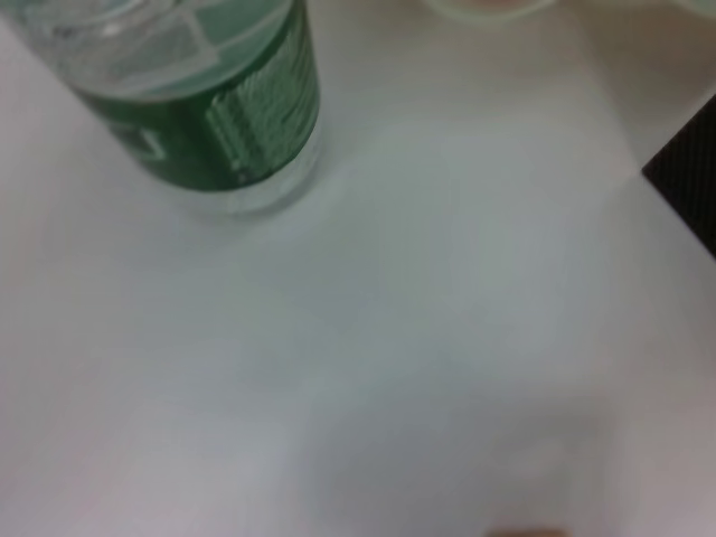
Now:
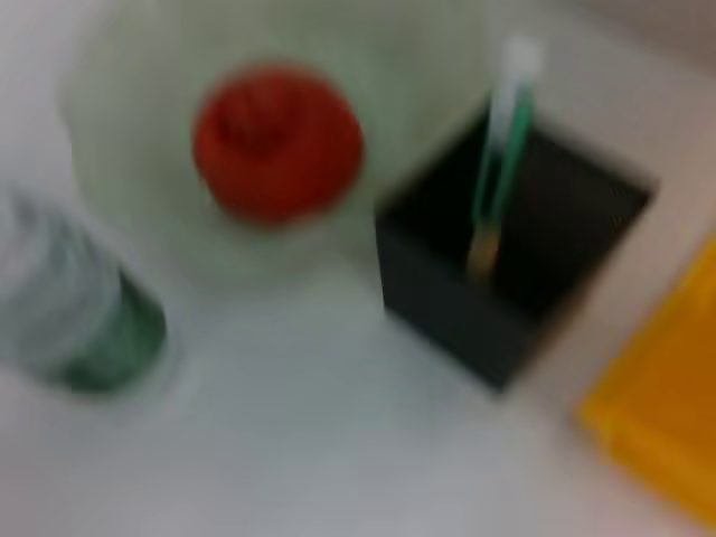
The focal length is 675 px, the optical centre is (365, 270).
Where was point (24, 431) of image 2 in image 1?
[59, 167]
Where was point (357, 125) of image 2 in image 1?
out of view
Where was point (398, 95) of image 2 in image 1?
out of view
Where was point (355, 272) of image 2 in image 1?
[608, 52]
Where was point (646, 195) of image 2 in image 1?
out of view
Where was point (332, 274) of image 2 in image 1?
[571, 48]
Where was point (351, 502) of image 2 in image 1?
[546, 401]
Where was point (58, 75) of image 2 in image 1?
out of view
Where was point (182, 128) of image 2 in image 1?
out of view
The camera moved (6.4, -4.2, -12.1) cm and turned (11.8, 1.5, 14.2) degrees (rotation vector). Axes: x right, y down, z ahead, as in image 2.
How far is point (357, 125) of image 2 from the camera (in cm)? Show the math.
Match in image 1: out of view, so can't triangulate
Depth by eye ≈ 36.2 cm
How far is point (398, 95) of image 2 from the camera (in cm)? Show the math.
Match in image 1: out of view, so can't triangulate
Depth by eye ≈ 39.6 cm
